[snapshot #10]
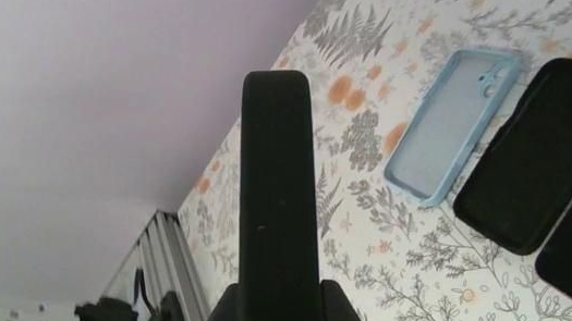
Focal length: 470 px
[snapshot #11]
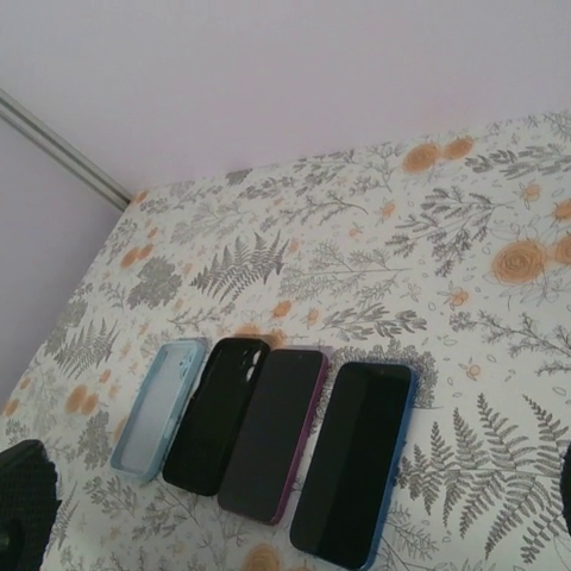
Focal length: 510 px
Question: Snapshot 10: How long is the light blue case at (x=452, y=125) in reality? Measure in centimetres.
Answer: About 15.3 cm

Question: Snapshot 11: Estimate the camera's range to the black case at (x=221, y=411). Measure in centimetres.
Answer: About 48.8 cm

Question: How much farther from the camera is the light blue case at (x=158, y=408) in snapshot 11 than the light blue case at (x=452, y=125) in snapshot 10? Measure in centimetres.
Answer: 12.3 cm

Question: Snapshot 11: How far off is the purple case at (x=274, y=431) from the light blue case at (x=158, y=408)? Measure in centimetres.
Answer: About 17.8 cm

